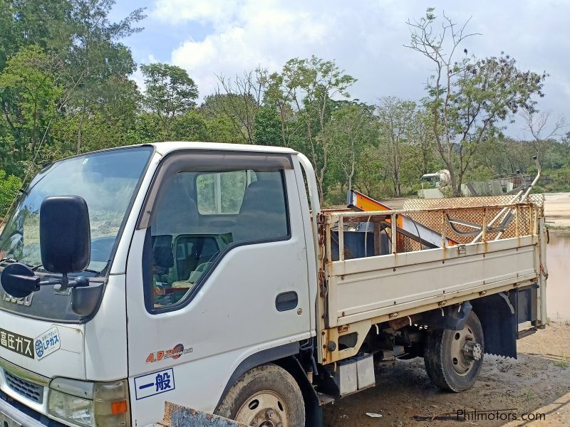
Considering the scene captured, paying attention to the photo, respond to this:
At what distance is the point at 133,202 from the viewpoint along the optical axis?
265cm

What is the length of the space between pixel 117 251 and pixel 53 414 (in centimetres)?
92

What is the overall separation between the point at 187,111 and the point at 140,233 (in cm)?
2866

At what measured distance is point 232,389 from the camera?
2.94 meters

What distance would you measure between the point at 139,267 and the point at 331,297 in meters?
1.42

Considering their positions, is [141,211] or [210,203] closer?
[141,211]

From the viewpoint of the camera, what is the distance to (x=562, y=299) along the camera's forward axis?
1060 centimetres

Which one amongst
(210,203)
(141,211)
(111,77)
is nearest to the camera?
(141,211)

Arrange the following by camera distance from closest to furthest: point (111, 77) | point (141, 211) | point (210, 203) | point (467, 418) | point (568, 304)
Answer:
point (141, 211) → point (210, 203) → point (467, 418) → point (568, 304) → point (111, 77)

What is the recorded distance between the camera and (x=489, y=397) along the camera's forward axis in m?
5.13

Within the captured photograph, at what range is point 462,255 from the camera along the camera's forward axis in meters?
4.62

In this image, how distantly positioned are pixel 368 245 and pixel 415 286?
0.95m

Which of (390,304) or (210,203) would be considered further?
(390,304)

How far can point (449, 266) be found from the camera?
14.8ft

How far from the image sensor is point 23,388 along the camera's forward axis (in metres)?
2.82

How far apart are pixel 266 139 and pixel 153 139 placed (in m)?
6.07

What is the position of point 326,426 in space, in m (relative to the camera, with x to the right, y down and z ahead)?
(0.38, 1.92, 4.49)

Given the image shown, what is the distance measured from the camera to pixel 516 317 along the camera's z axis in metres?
5.48

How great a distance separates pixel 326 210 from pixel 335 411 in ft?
6.36

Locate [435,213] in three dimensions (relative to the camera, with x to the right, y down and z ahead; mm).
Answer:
(1848, 4, 6117)

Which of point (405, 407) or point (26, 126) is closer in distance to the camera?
point (405, 407)

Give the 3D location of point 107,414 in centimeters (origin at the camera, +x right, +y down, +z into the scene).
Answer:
(-86, 98, 242)

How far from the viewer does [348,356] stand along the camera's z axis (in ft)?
11.9
